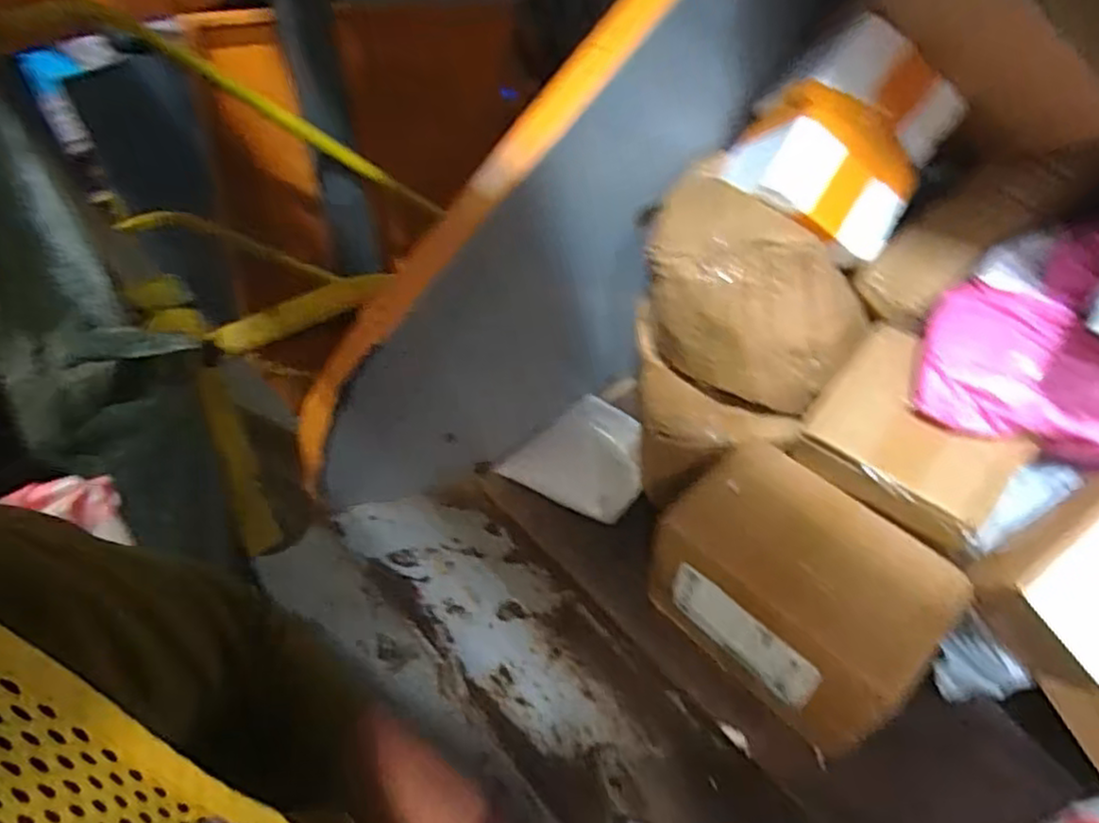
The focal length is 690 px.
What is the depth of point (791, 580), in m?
0.517
